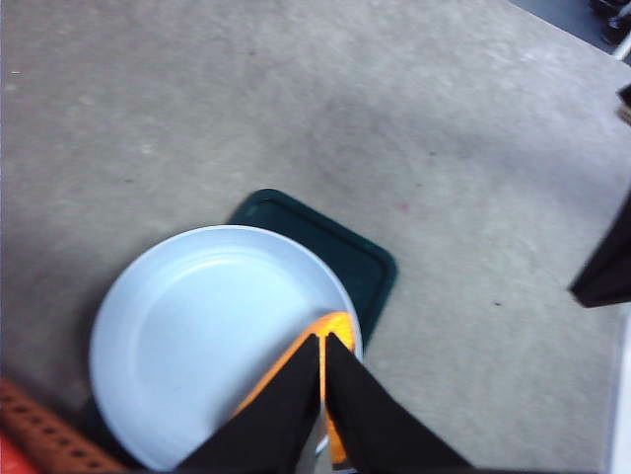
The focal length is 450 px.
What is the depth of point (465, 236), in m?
0.479
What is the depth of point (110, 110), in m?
0.463
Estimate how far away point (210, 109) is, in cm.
49.1
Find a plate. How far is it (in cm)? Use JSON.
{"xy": [200, 315], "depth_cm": 37.9}
